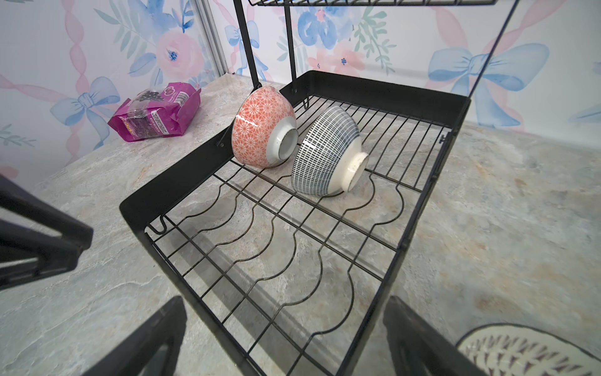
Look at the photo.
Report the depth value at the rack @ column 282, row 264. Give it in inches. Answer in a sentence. It's roughly 10.1 in from the lens.
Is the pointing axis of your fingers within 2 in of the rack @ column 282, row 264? No.
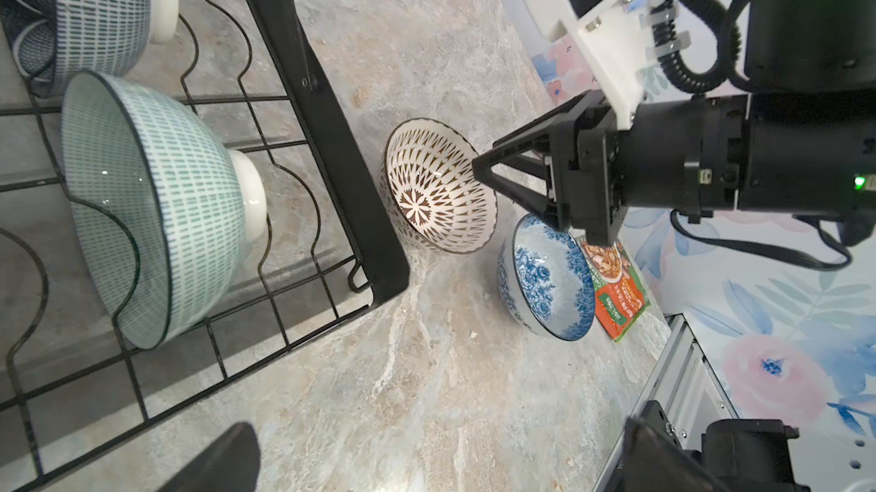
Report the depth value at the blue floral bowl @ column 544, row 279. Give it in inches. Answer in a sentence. It's roughly 16.1 in from the lens.
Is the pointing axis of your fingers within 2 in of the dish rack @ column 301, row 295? No.
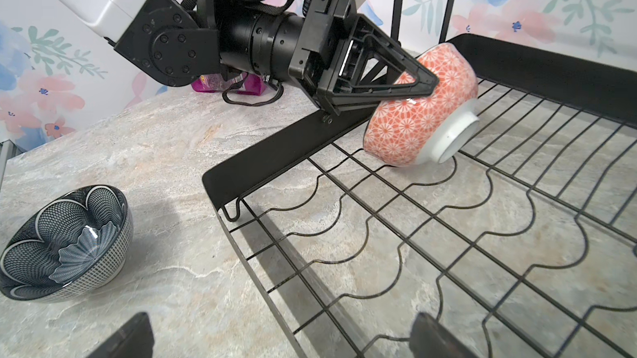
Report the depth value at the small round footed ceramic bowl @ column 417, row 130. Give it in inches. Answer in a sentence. It's roughly 9.0 in from the lens.
